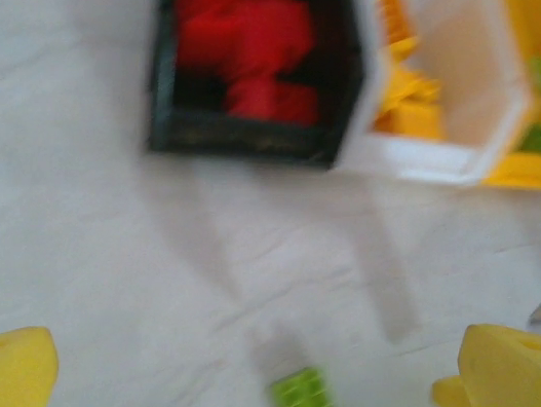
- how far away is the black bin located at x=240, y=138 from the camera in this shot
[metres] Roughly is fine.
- 0.24 metres
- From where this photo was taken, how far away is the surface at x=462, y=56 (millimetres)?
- 314 millimetres
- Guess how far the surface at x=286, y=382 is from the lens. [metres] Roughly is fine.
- 0.23 metres
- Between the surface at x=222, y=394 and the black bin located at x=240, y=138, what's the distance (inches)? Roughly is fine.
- 6 inches
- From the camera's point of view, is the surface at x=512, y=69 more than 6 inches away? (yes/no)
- yes
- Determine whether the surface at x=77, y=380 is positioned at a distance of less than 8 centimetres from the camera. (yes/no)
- no
